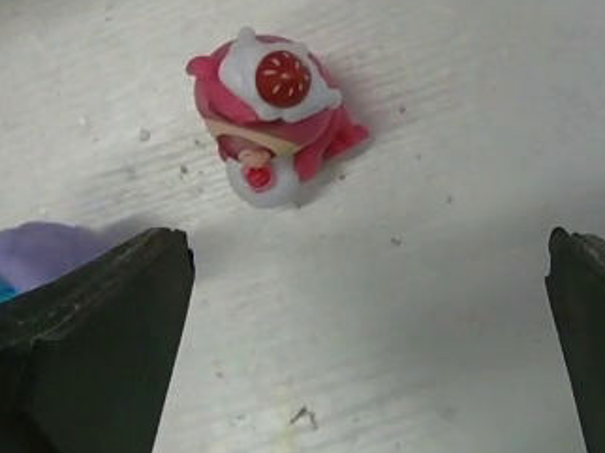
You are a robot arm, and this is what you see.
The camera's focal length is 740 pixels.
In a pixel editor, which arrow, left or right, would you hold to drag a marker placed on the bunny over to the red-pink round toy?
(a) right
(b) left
(a)
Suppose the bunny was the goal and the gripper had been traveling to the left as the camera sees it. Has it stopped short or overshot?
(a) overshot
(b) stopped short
(b)
